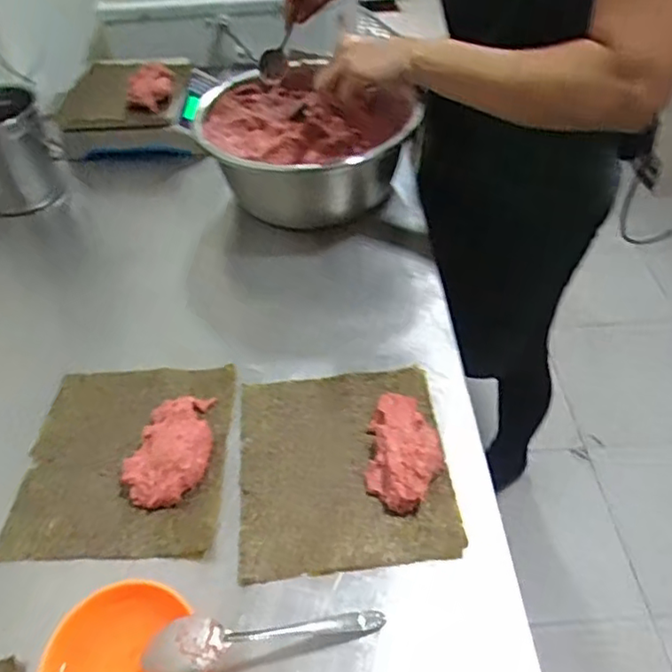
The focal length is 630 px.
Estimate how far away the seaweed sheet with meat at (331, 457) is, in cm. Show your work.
Edges: (239, 532), (466, 532)
Physical size ~ 20.7 cm
Size in pixels = 466 - 239 = 227 px
Depth = focal length * physical size / size in pixels = 630 * 20.7 / 227 = 57.4 cm
